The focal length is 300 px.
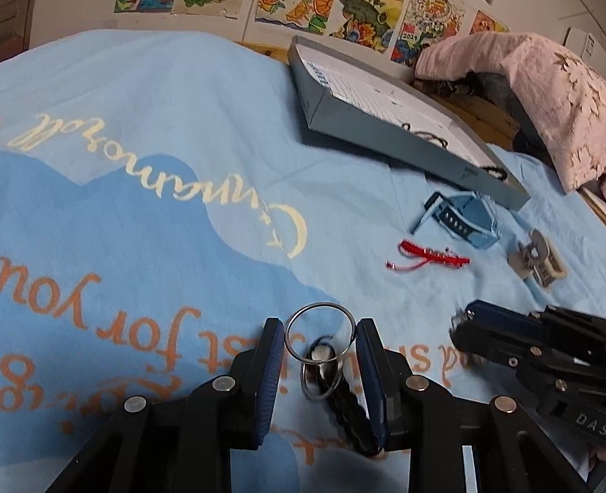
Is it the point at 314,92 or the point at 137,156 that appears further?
the point at 314,92

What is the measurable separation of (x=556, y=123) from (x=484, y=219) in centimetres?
46.7

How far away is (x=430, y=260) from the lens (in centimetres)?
19.8

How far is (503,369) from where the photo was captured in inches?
5.39

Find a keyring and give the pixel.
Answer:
[320, 330]

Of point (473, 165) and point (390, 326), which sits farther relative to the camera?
point (473, 165)

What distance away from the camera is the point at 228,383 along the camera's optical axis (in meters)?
0.079

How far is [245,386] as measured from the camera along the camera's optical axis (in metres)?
0.080

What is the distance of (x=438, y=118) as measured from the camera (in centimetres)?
48.9

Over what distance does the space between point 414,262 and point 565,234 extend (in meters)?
0.316

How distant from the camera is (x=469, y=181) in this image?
0.295 meters

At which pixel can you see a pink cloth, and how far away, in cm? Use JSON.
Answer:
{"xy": [552, 94], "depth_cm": 42.7}

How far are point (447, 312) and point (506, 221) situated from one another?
9.37 inches

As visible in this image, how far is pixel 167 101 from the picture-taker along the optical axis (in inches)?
7.22

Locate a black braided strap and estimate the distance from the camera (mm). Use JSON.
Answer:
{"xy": [349, 414], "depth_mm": 109}

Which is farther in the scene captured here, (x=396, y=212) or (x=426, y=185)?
(x=426, y=185)

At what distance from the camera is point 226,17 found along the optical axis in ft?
2.671

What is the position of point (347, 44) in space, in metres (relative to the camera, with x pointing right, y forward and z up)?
(0.155, 0.938, 0.764)

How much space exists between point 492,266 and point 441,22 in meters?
1.198

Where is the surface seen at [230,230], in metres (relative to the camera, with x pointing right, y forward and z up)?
(-0.039, 0.157, 0.008)
